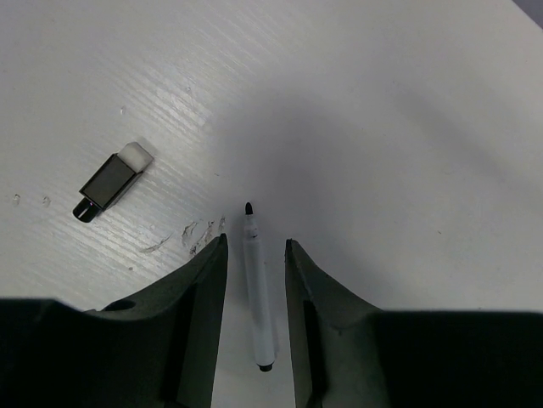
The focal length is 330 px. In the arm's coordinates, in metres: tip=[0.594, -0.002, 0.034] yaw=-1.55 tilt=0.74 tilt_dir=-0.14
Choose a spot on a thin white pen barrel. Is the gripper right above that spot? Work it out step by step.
Thin white pen barrel: at (255, 269)
Where the gripper would land: (254, 238)
Gap right in the image ≈ 0.001 m
Gap up in the image ≈ -0.016 m
Image right, in the arm's axes = (cos(yaw), sin(yaw)) = (cos(-1.55), sin(-1.55)) = (0.021, -1.000)
Image up, in the arm's axes = (-sin(yaw), cos(yaw)) = (1.000, 0.021)
Move = gap right · image right + gap up · image up = 0.001 · (0.021, -1.000) + (-0.016) · (1.000, 0.021) = (-0.016, -0.001) m
Target = tip + move = (0.594, -0.002) + (-0.016, -0.001) = (0.578, -0.003) m
Distance to move = √((-0.016)² + (-0.001)²) = 0.016 m
Lined up (within 0.02 m)? 0.016 < 0.02, so yes
